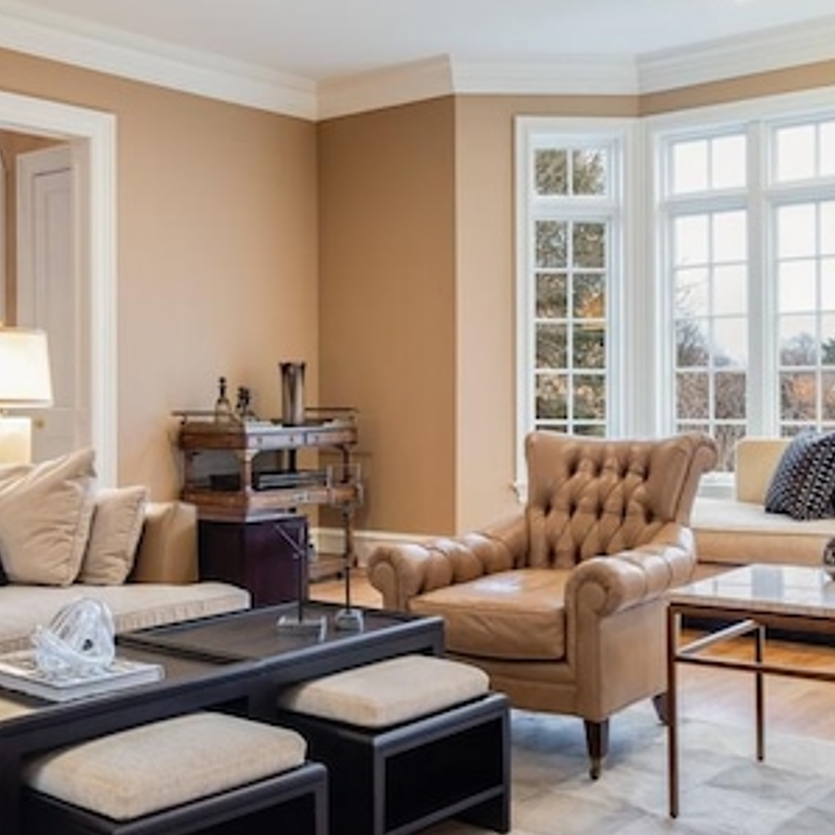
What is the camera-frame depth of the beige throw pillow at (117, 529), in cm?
408.2
